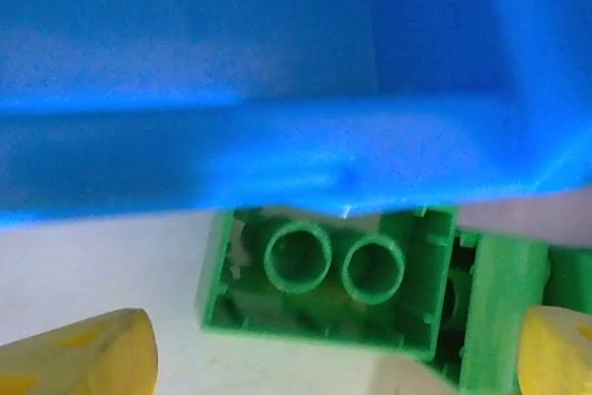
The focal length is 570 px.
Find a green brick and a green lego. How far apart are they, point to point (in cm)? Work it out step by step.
Green brick: pixel (496, 277), depth: about 11.6 cm
Green lego: pixel (349, 282), depth: about 11.2 cm
Gap across the image: about 3.0 cm
Depth gap = 11.6 - 11.2 = 0.4 cm
Distance = sqrt(gap across the image^2 + depth gap^2) = sqrt(3.0^2 + 0.4^2) = 3.0 cm
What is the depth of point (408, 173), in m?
0.079
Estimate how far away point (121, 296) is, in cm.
12.0
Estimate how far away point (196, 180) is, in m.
0.072
